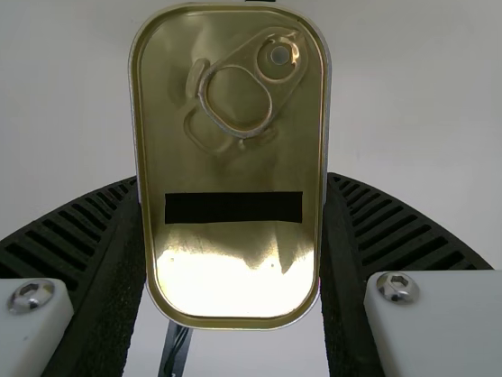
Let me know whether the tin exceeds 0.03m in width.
Yes
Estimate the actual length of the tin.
About 0.093m
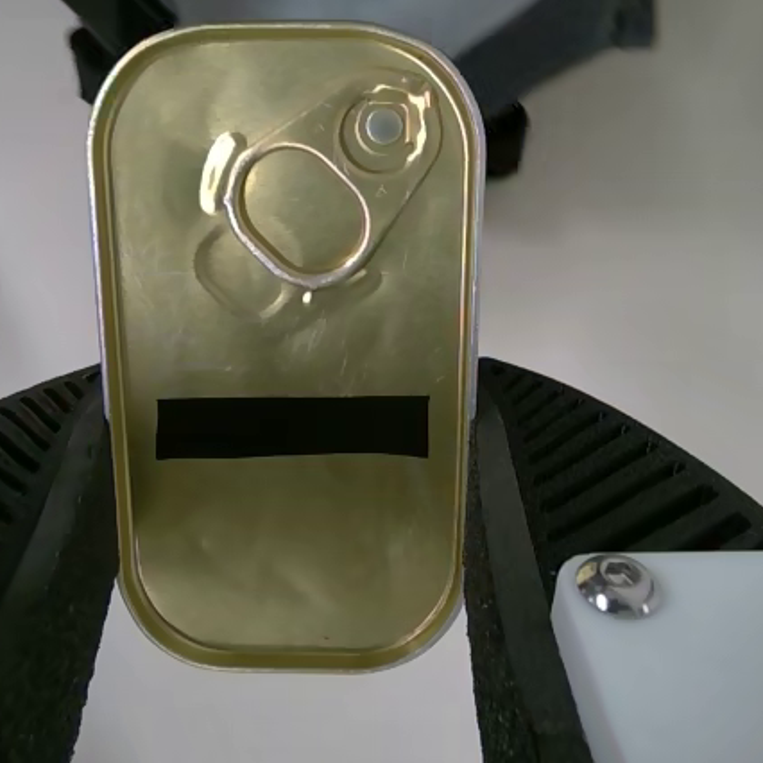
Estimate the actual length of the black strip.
About 0.039m
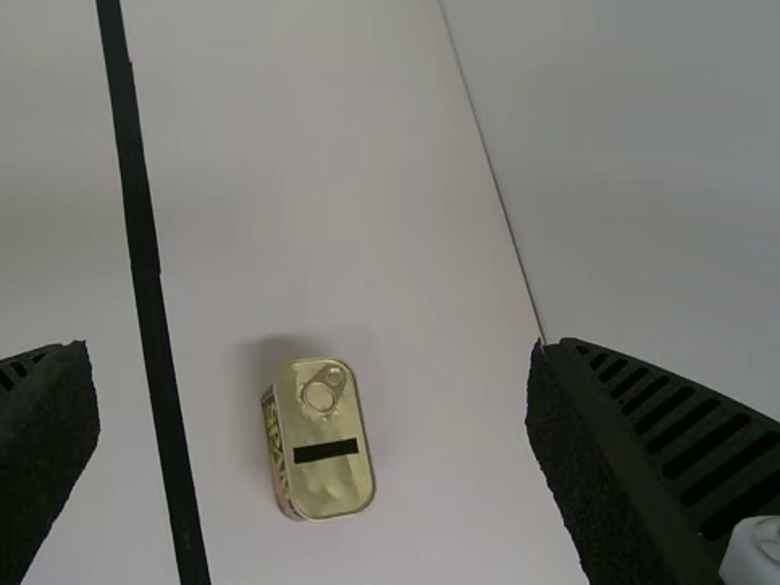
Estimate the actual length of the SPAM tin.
About 0.099m
